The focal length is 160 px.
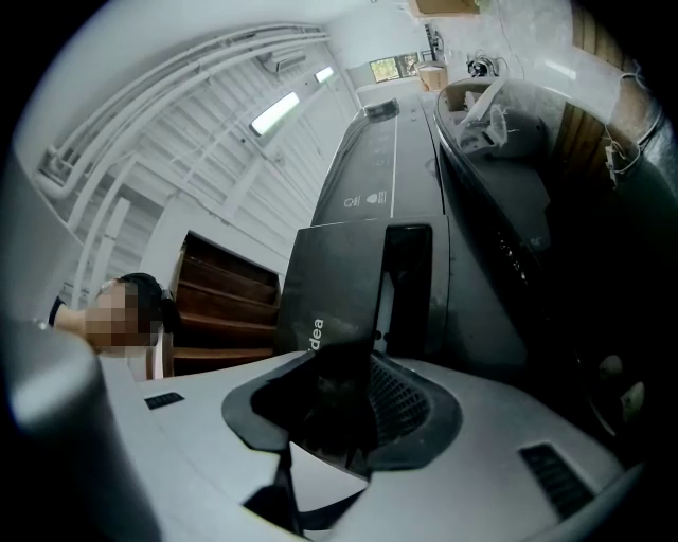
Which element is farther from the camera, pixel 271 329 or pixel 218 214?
pixel 271 329

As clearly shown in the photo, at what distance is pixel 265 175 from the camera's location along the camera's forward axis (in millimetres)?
1971

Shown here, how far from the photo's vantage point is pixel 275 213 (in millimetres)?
2235

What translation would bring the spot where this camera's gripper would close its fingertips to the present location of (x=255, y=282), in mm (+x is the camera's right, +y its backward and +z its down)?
(-1033, -1689, 83)

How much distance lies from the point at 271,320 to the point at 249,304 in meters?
0.404

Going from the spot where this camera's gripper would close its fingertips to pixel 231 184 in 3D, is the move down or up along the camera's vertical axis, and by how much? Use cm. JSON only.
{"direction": "up", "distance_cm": 109.0}

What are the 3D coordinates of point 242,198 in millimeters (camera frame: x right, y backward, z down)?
(-1138, -1561, -826)

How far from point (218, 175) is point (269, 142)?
2.731 feet

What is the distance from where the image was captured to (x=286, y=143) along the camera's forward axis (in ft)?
7.175

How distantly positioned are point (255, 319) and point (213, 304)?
533 mm

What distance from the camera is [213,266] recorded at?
1.343 meters

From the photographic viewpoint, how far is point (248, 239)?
5.404 ft

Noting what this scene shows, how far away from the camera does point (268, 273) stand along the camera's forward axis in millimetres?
2138

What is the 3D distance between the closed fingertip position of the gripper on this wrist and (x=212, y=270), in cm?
175.7

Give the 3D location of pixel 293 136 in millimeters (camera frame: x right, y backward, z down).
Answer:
(-855, -2292, -2408)

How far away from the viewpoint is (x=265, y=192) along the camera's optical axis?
2020mm

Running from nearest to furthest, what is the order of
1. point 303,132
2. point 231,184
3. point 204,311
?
point 204,311 → point 231,184 → point 303,132

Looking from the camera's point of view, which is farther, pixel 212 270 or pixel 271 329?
pixel 271 329

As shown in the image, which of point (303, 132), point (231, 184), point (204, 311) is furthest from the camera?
point (303, 132)

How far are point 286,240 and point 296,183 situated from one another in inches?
40.95

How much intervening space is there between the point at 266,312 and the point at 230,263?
72.2 cm

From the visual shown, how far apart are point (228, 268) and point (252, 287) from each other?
35.9 cm

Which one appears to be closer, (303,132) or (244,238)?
(244,238)

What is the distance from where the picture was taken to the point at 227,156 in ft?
4.676

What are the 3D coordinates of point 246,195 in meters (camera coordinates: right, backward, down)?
(-1.145, -1.648, -0.907)

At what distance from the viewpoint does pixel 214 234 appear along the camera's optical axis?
1295 millimetres
